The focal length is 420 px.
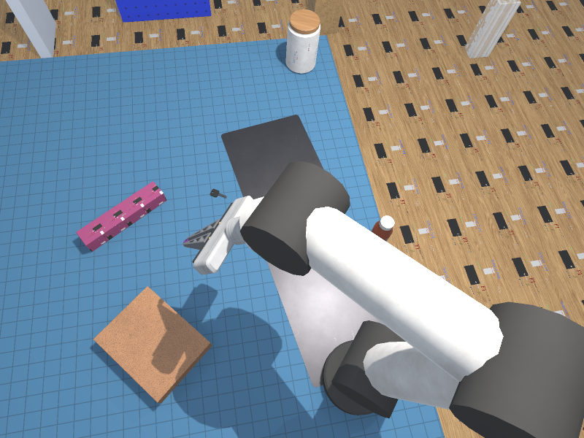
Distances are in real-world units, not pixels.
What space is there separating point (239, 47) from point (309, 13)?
0.818ft

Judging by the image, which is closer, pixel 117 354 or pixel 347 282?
pixel 347 282

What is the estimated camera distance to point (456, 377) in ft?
1.444

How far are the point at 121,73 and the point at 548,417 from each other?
123.4 cm

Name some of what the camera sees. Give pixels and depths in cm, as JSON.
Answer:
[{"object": "jar", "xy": [302, 41], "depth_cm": 112.4}, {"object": "box", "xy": [121, 216], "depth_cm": 96.5}]

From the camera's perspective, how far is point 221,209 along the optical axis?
40.54 inches

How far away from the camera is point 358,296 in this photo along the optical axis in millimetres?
497

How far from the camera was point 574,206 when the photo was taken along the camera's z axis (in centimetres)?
220.3

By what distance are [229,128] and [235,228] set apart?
1.871 feet

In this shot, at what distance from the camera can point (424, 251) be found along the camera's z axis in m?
2.044

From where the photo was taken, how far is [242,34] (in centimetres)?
260.2

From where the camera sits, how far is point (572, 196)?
2228 millimetres

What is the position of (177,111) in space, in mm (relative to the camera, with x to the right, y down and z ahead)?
(-312, -292, 1150)

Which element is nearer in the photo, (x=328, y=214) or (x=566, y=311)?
(x=328, y=214)

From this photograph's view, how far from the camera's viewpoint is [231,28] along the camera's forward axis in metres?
2.621

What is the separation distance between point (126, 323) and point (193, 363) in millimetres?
161

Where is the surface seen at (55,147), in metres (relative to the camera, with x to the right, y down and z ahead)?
(-0.601, -0.181, 1.079)

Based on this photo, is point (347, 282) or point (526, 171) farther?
point (526, 171)
